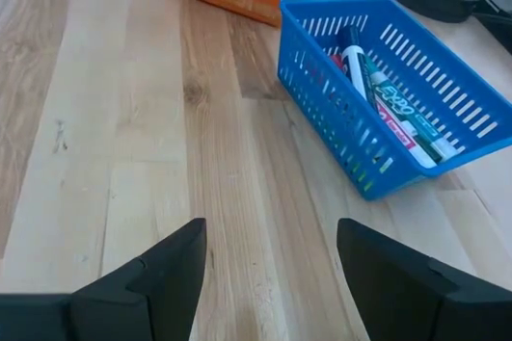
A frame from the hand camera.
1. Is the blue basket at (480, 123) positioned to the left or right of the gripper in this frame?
right
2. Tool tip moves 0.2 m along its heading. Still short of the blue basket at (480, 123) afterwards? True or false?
False.
